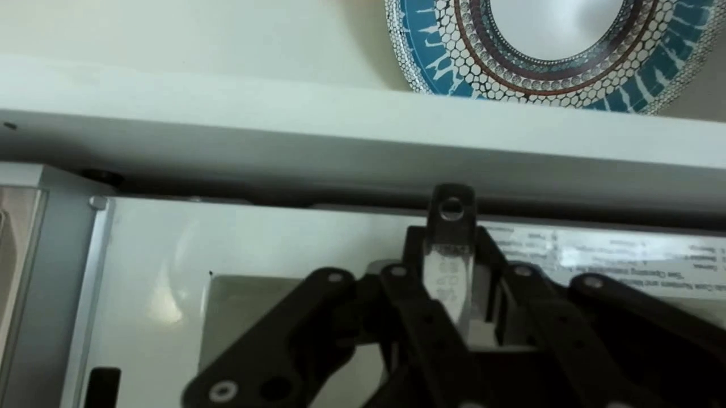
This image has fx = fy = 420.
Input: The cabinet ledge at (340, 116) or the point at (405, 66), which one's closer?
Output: Should be the cabinet ledge at (340, 116).
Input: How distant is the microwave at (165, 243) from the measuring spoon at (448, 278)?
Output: Around 0.112 metres, point to point.
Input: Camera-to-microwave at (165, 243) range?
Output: That's 0.167 metres.
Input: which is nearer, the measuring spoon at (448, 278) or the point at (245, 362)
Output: Going with the point at (245, 362).
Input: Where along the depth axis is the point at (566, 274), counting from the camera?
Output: Somewhere near 0.186 metres.
